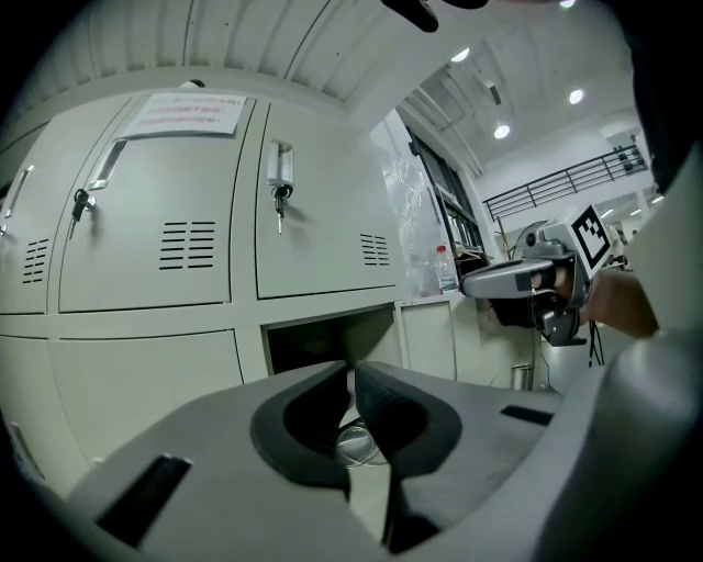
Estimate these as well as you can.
The depth of the spot at (279, 225) is twenty-one centimetres.
The distance between the camera and the spot at (445, 281) comes out to fifty-one centimetres.
From the lens, the spot at (266, 340) is about nineteen centimetres away.
Between the spot at (365, 351) and the spot at (345, 209), the greater distance from the camera belongs to the spot at (365, 351).
Looking through the camera, the spot at (330, 221) is about twenty-six centimetres away.
The real-world distance between the spot at (266, 340) and the spot at (330, 221) is approximately twenty centimetres.
The depth of the spot at (267, 145) is twenty-one centimetres.
The 3D distance between the spot at (365, 351) and the spot at (279, 225) comes to forty-two centimetres.
